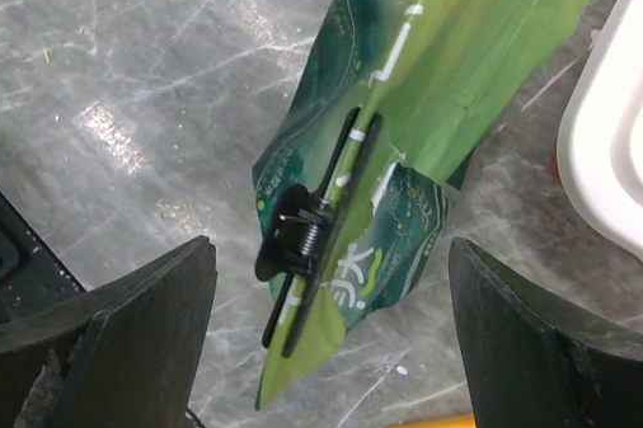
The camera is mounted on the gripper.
In the pointing direction, the distance still to close between the jaws and the crinkly green plastic bag at column 444, row 17 is 9 centimetres.
In the photo, the crinkly green plastic bag at column 444, row 17 is found to the right of the gripper.
